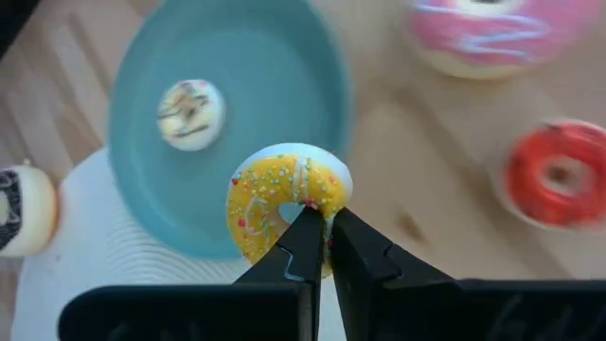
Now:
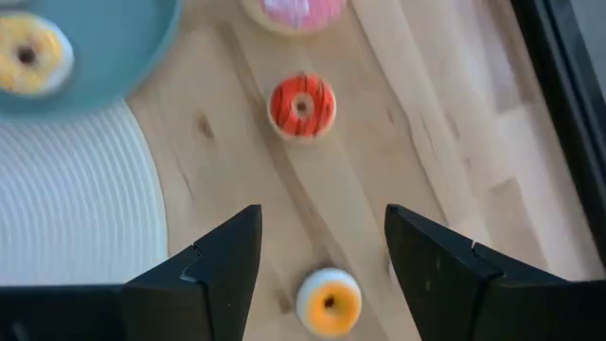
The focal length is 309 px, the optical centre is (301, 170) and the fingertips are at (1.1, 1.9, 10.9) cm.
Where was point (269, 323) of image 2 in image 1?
out of view
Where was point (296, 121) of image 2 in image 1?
[557, 201]
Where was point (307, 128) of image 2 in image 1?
[582, 209]
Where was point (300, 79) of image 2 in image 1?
[547, 137]
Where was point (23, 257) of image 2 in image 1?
out of view
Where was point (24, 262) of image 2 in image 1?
out of view
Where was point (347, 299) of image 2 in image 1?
out of view
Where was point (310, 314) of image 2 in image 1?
out of view
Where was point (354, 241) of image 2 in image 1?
out of view
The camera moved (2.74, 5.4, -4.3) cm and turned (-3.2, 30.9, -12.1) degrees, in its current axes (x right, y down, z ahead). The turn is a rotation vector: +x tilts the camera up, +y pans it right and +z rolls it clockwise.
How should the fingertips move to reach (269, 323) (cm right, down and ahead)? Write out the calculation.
Same point in image 1: out of view, so can't triangulate
Estimated depth ≈ 23.3 cm
Right of the camera ≈ -2.4 cm
Down from the camera ≈ 11.7 cm
From the fingertips = (right, down, depth) - fingertips = (-2.4, 11.7, 23.3) - (1.1, 1.9, 10.9) = (-3.5, 9.8, 12.4) cm
Between the fingers? no
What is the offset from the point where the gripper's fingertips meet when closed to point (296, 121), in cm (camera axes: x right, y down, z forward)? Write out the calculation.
Same point in image 1: (557, 201)
Lens distortion: small
Without the rotation = (557, 201) rotated by (3.2, -30.9, 12.1) degrees = (342, 204)
Shift in y = 204 - 121 = 83 px
Pixels from centre = 204 - 170 = 34 px
Depth = (focal length · move down - pixels from centre · move ahead) / shift = (309 · 5.4 - 34 · (-4.3)) / 83 = (1668.6 - (-146.2)) / 83 = 1814.8 / 83 = 21.9 cm
Right of the camera = (x - centre x) · depth / focal length = (296 - 301) · 21.9 / 309 = -0.4 cm
Down from the camera = (y - centre y) · depth / focal length = (121 - 170) · 21.9 / 309 = -3.5 cm
From the fingertips = (right, down, depth) - fingertips = (-0.4, -3.5, 21.9) - (1.1, 1.9, 10.9) = (-1.5, -5.4, 11.0) cm
Between the fingers? no
